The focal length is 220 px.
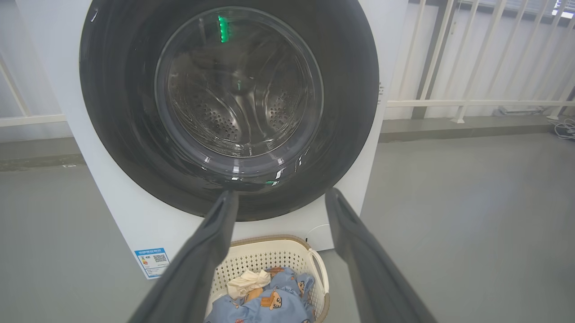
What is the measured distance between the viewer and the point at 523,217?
0.799m

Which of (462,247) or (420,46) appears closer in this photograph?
(462,247)

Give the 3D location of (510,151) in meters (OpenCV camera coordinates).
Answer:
(1.332, -0.027, 1.289)

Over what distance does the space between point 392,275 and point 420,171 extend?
120.3 centimetres

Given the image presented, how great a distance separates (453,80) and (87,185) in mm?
2074

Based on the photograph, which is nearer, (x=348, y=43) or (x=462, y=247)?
(x=348, y=43)

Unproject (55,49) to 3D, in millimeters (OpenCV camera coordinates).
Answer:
(-329, -153, 302)

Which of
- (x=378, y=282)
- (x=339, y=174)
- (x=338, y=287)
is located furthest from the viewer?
(x=338, y=287)

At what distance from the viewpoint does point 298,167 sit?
1.521ft

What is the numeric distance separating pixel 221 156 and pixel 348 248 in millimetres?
426

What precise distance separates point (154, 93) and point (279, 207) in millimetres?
316

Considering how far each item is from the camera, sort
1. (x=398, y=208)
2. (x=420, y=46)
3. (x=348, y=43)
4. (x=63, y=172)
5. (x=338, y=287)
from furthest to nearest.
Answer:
(x=420, y=46) → (x=63, y=172) → (x=398, y=208) → (x=338, y=287) → (x=348, y=43)

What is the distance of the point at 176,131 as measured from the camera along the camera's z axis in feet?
1.356

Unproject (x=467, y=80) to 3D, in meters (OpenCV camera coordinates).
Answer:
(1.171, -0.491, 1.413)

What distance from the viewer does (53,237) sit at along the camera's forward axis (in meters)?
0.689

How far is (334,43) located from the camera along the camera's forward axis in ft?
1.156

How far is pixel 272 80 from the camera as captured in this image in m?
0.430

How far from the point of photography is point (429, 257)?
64.7cm

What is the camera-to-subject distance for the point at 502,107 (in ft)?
5.195

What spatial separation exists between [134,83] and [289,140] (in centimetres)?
29.1

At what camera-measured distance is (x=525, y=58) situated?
1397mm

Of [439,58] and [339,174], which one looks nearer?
[339,174]

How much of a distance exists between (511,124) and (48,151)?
2771mm
